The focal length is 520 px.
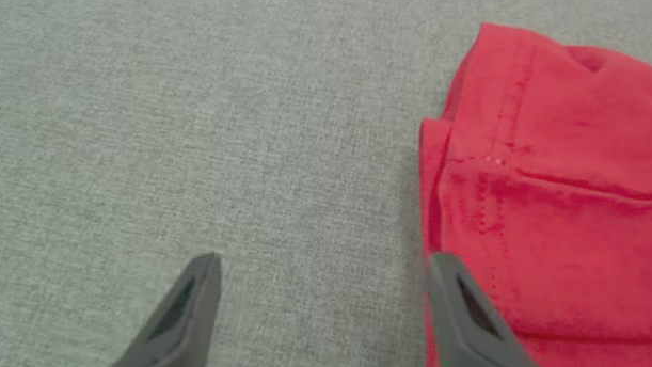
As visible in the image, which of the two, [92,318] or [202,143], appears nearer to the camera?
[92,318]

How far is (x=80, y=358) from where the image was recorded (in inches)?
4.60

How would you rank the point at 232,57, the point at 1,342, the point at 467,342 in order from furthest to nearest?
the point at 232,57, the point at 1,342, the point at 467,342

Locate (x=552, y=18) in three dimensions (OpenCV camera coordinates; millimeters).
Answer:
(94, -68, 225)

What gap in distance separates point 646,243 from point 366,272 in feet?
0.240

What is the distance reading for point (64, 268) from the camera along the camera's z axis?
132 millimetres

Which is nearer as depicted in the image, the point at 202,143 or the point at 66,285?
the point at 66,285

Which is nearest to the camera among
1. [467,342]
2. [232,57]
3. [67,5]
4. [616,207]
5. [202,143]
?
[467,342]

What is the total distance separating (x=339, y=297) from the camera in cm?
13.0

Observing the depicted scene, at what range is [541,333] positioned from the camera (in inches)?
4.76

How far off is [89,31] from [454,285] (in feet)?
0.574

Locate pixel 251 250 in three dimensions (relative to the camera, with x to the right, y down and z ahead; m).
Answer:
(-0.020, 0.018, 0.138)

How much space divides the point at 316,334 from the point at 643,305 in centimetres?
8.1

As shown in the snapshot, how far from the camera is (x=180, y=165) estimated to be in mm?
156

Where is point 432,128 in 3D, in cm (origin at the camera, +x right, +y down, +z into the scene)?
(3.2, -1.6, 15.9)

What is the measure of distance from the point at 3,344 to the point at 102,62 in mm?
107

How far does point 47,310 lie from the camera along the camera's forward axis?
12.4cm

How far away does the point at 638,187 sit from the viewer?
145 mm

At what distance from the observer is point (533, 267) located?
0.128 meters

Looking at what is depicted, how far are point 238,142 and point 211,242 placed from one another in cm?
3.8

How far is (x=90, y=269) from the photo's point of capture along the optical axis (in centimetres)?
13.2

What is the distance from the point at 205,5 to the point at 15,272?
0.432ft

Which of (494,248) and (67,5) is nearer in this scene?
(494,248)
